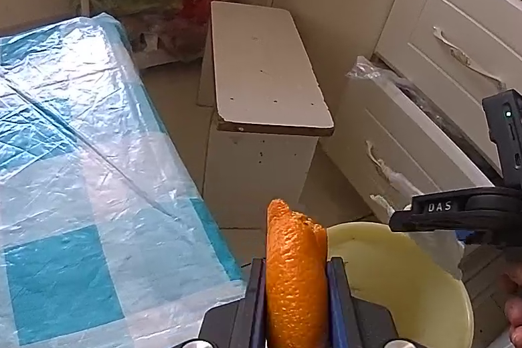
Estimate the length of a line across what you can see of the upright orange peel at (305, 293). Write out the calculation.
Physical size ≈ 1.6 cm
Edges: (266, 293), (328, 293)
Apparent size = 328 - 266 = 62 px
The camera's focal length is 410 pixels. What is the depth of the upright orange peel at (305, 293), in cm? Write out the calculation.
Distance = focal length * physical size / apparent size = 410 * 1.6 / 62 = 10.6 cm
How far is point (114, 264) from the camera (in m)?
0.190
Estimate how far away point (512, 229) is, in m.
0.207
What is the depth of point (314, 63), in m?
0.822
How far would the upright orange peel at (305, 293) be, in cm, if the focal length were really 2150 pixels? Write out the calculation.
Distance = focal length * physical size / apparent size = 2150 * 1.6 / 62 = 55.5 cm
